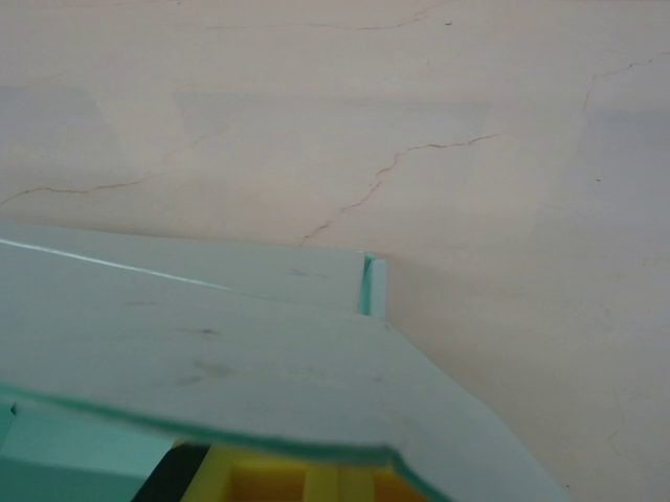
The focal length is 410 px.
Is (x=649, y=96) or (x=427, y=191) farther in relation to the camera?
(x=649, y=96)

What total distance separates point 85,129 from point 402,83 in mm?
233

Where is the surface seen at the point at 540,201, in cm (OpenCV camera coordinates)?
(11.8, -2.8, 23.2)

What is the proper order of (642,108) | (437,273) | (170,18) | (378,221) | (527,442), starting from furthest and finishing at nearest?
(170,18) > (642,108) > (378,221) > (437,273) > (527,442)

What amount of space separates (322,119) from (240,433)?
9.87 inches

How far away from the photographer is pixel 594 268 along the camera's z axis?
203 millimetres

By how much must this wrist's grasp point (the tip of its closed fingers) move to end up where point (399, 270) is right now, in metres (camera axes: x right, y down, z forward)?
(0.032, -0.024, 0.113)

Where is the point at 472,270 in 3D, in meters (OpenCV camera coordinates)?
(0.070, 0.010, 0.205)

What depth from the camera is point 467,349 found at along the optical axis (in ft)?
0.590

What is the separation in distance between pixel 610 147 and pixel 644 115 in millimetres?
48

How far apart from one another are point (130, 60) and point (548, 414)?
1.285 ft

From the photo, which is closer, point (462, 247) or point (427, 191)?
point (462, 247)

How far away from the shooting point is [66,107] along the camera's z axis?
308 millimetres

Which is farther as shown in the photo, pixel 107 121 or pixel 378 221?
pixel 107 121

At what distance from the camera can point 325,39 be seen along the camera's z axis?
358mm

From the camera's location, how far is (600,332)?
0.598ft

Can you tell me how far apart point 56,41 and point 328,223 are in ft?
1.120

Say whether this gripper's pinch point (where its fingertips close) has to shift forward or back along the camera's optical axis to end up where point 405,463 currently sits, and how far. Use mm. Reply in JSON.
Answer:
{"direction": "back", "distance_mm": 34}

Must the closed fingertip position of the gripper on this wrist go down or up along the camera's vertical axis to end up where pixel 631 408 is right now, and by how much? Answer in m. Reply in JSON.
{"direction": "down", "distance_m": 0.029}

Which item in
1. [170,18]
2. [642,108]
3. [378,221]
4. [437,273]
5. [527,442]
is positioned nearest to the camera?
[527,442]

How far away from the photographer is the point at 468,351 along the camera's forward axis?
17.9cm

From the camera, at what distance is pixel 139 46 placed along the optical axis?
36.3 cm

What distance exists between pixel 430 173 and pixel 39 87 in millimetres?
317

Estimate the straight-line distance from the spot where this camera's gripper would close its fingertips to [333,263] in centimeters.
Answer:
11.9

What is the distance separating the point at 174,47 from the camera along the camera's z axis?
14.16 inches

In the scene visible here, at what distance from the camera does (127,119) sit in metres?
0.295

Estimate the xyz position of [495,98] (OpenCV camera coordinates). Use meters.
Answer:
(0.117, -0.110, 0.295)
